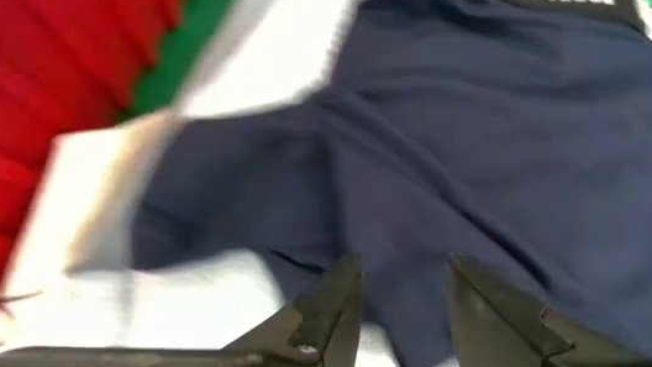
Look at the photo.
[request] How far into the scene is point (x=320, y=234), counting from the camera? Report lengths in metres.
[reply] Approximately 0.182 metres
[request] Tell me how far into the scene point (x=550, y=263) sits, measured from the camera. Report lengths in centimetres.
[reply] Approximately 19.0 centimetres
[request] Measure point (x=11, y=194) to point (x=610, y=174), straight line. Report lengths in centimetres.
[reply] Approximately 30.9 centimetres
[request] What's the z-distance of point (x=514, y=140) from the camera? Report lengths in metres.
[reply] Approximately 0.211 metres
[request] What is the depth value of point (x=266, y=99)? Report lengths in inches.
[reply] Approximately 7.8 inches
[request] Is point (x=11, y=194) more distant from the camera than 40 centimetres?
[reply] No
